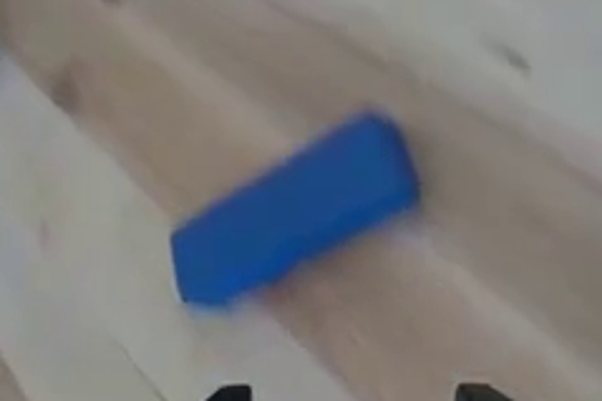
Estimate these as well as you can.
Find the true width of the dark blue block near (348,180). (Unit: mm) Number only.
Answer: 27
